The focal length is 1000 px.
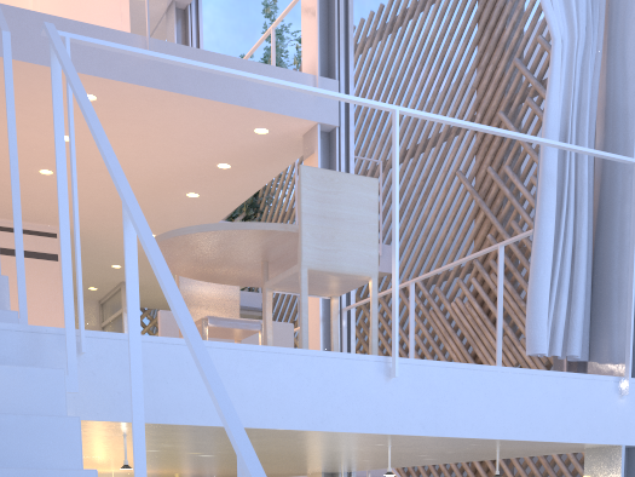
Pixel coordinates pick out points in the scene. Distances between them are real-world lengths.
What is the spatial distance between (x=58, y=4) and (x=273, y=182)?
301 centimetres

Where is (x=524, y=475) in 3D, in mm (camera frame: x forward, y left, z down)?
(5372, -1104, 1158)

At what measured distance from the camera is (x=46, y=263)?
5895 mm

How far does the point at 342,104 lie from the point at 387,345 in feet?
8.03

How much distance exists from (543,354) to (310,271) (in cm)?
62

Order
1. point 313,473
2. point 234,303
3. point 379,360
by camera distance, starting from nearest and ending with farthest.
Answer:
1. point 379,360
2. point 234,303
3. point 313,473

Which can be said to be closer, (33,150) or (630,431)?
(630,431)

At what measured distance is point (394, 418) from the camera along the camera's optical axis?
7.38ft

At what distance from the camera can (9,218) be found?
19.2ft

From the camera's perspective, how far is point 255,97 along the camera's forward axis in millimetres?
4379

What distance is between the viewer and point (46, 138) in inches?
186

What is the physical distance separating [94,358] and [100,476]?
9.48 ft

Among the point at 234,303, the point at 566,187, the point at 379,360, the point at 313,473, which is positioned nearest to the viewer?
the point at 379,360

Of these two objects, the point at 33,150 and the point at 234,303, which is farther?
the point at 33,150

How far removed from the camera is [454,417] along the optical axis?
2.31 m

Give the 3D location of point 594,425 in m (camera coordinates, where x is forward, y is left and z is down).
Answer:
(2.47, -0.68, 0.41)

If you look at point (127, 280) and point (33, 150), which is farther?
point (33, 150)

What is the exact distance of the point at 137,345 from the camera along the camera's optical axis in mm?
1496

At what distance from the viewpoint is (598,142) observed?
9.20 feet

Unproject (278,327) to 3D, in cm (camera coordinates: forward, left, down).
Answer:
(385, 14, 30)

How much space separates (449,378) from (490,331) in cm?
357

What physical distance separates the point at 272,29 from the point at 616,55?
8.85 feet

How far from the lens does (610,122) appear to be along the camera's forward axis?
2776 millimetres
